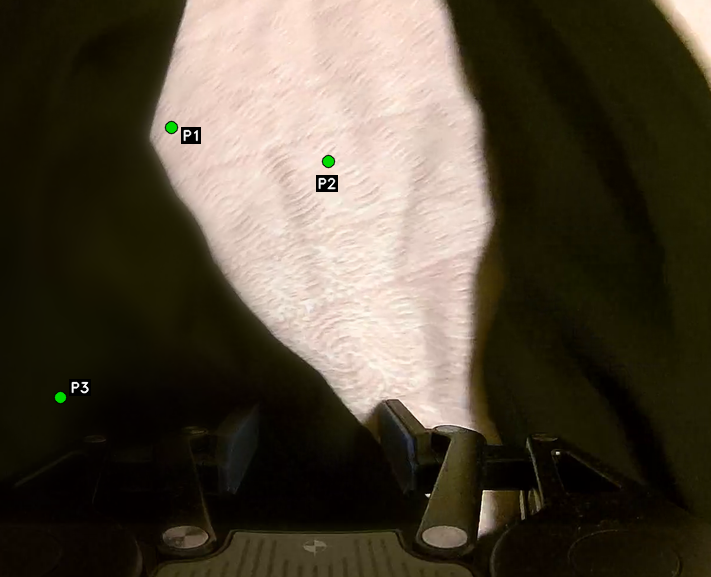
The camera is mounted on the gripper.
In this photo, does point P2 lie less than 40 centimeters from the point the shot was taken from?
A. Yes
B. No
A. Yes
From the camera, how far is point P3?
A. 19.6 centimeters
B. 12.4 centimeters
B. 12.4 centimeters
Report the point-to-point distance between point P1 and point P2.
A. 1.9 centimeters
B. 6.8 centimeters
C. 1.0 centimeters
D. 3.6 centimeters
B. 6.8 centimeters
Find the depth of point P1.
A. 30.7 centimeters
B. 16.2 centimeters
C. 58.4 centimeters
B. 16.2 centimeters
